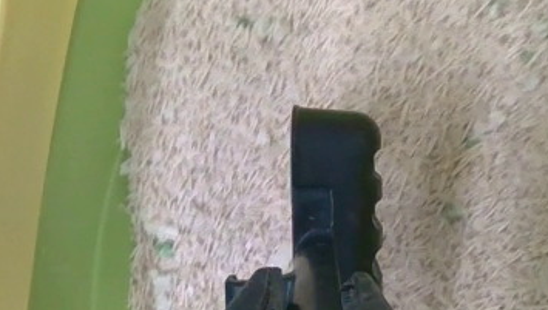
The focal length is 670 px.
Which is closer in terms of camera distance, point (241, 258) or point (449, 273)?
point (449, 273)

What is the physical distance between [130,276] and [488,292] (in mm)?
187

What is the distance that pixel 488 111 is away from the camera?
0.292m

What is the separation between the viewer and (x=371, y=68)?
325 mm

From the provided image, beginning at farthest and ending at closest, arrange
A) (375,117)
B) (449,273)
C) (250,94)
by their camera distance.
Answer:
(250,94) > (375,117) > (449,273)

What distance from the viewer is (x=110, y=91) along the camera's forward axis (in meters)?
0.357

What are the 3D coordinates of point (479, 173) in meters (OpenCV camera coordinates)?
(0.090, 0.008, 0.288)

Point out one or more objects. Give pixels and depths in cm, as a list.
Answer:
- scoop [337,181]: 19.3 cm

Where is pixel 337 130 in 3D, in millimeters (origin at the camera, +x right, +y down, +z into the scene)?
(19, -7, 198)

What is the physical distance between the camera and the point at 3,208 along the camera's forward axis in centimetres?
28.6

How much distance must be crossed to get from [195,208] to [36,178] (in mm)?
77

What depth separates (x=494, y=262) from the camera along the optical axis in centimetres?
27.7

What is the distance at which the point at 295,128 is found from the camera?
0.199m

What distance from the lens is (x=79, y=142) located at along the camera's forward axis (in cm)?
34.2

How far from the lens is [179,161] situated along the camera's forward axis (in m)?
0.352

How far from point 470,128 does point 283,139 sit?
9.4 cm

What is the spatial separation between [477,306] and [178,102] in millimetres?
182

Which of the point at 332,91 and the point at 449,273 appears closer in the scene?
the point at 449,273
